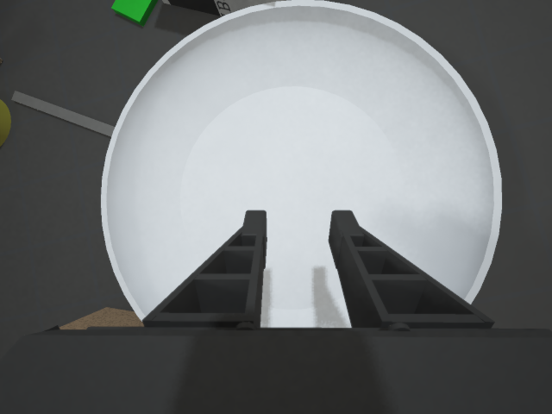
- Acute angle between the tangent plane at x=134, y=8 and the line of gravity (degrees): 90
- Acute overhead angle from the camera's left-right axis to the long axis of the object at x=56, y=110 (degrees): 21
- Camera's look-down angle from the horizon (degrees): 82
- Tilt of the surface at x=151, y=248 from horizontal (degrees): 30
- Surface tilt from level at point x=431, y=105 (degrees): 36
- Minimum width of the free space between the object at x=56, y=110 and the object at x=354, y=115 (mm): 25
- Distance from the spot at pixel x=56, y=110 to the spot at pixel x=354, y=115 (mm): 263
